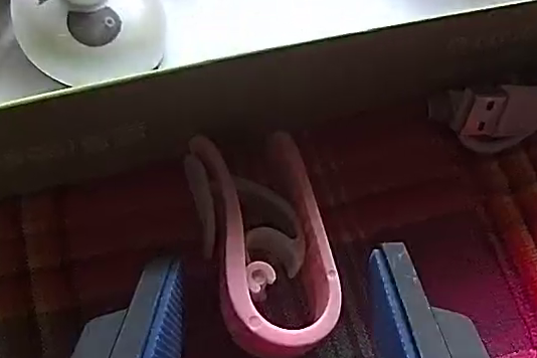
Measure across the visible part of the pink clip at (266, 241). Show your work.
Real size ≈ 2.2 cm
Opposite edges: (218, 254), (323, 227)
Size in the image = sqrt((323 - 218)^2 + (254 - 227)^2) = 108 px
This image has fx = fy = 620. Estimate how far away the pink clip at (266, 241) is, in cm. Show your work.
Depth = focal length * real size / size in the image = 620 * 2.2 / 108 = 12.6 cm
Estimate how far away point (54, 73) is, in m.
0.13
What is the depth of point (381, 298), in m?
0.11
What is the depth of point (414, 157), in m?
0.16
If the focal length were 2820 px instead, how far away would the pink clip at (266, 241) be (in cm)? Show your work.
Depth = focal length * real size / size in the image = 2820 * 2.2 / 108 = 57.4 cm
